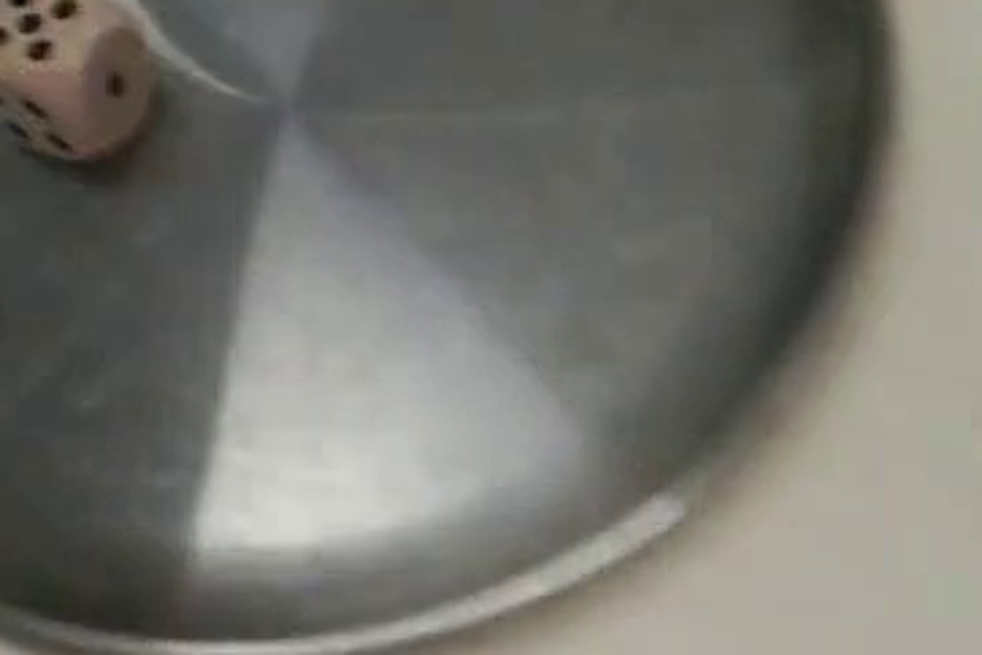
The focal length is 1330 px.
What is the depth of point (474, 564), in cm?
24.6
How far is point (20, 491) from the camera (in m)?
0.27
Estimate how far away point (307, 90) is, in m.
0.30
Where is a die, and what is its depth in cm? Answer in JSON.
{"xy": [60, 63], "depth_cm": 28.6}
